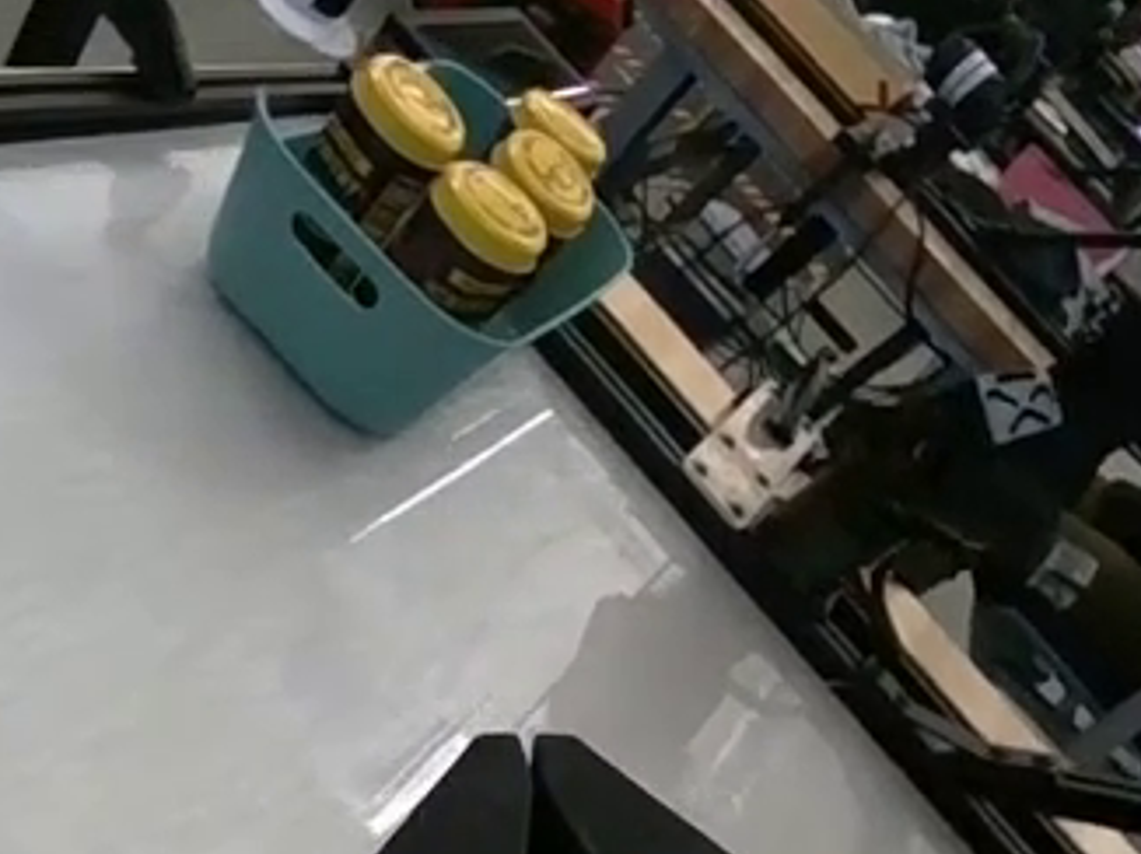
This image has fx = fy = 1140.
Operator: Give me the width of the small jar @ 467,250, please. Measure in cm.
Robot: 5.7 centimetres
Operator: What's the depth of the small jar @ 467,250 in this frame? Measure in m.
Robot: 0.432 metres
